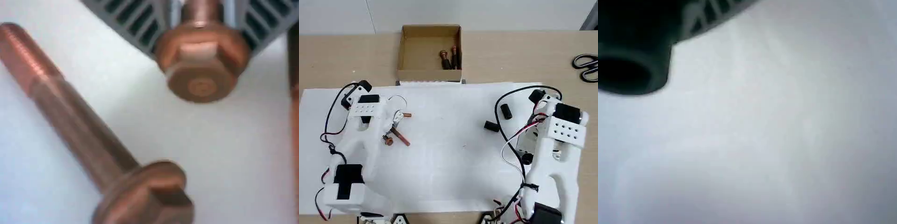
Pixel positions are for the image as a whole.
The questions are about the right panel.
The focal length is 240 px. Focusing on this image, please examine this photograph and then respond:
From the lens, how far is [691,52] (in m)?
0.176

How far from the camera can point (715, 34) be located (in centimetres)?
16.8

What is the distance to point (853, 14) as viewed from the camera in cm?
15.7

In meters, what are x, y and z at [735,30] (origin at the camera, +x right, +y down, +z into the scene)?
(-0.008, -0.057, 0.166)

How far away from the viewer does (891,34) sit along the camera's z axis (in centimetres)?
16.3

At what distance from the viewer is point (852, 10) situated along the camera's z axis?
15.5 centimetres

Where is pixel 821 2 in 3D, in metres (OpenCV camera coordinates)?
(0.048, -0.071, 0.154)

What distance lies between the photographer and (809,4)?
15.5 centimetres

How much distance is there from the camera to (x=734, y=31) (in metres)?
0.166

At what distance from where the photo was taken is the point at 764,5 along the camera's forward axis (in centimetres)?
15.6

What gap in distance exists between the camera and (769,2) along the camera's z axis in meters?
0.155
